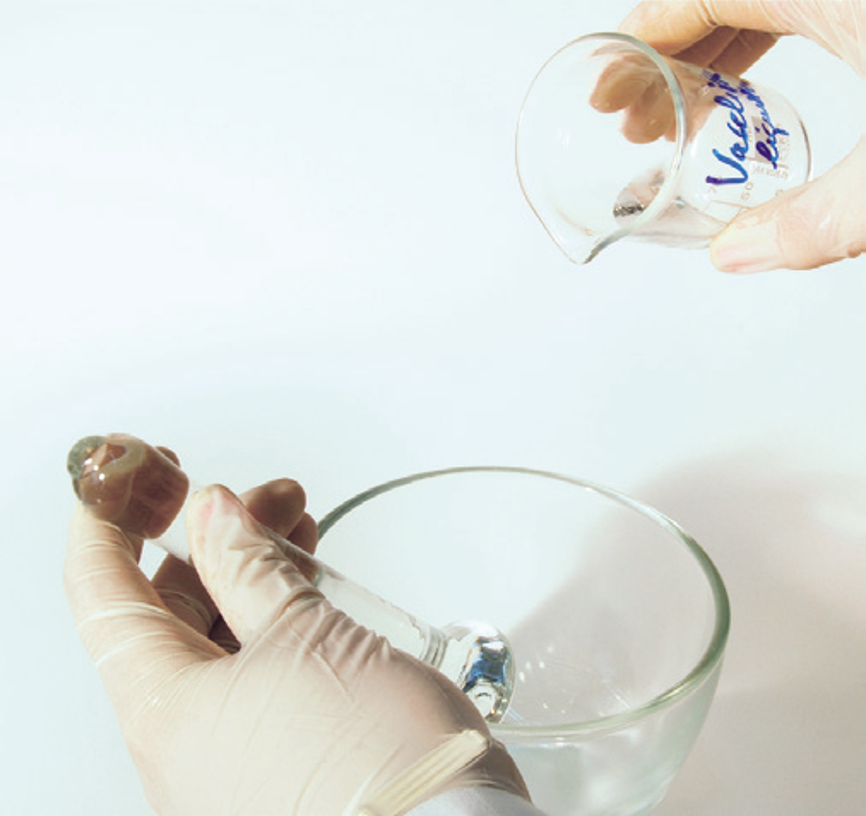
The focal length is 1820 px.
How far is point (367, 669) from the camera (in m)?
0.44
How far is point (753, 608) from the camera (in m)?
0.62
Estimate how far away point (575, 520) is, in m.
0.55
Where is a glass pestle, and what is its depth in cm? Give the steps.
Pixel: (160, 519)
Edge pixels: (71, 454), (512, 683)
Size in pixels = sqrt((512 - 71)^2 + (683 - 454)^2) = 497 px
Physical size ≈ 12.9 cm
Distance = focal length * physical size / size in pixels = 1820 * 12.9 / 497 = 47.2 cm
